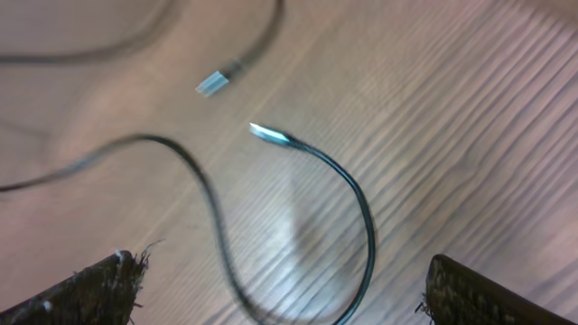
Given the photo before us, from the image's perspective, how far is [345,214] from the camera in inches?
8.69

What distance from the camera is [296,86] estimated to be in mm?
247

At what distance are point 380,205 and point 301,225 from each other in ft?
0.20

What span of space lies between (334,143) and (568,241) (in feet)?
0.53

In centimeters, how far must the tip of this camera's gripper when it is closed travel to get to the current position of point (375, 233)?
13.6

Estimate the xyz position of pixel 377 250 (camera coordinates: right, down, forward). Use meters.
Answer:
(0.066, 0.065, 0.211)

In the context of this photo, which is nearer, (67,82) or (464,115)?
(464,115)

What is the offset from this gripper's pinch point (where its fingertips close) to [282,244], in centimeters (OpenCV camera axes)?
(-0.3, 3.0, 13.5)

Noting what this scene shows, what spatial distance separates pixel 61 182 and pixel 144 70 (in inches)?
5.62

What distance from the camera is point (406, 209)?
0.690 ft

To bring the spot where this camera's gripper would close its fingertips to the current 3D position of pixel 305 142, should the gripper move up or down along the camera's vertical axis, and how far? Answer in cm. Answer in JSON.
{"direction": "up", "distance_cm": 5.0}

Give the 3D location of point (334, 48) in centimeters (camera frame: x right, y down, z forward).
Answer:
(4.0, -9.4, 24.4)

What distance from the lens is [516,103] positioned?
0.666 ft

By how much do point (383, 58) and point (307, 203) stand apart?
13.0cm

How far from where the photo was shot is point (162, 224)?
0.26m

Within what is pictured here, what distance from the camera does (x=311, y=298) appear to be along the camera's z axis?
218 millimetres

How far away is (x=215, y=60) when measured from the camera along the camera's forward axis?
0.891ft

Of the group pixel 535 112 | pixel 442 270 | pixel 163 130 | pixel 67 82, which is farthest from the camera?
pixel 67 82

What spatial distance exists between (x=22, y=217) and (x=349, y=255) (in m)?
0.34

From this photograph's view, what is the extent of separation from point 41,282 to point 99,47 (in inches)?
9.60

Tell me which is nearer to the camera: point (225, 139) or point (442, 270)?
point (442, 270)

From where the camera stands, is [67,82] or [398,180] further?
[67,82]

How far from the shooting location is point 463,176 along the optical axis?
204 millimetres

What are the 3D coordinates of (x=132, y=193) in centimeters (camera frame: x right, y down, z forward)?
(-14.4, 3.0, 27.3)

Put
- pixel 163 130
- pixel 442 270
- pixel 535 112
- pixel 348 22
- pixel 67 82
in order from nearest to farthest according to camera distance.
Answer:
1. pixel 442 270
2. pixel 535 112
3. pixel 348 22
4. pixel 163 130
5. pixel 67 82

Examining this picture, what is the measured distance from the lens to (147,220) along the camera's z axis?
0.26 meters

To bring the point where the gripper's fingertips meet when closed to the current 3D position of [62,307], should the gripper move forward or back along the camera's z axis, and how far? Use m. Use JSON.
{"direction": "back", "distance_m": 0.032}
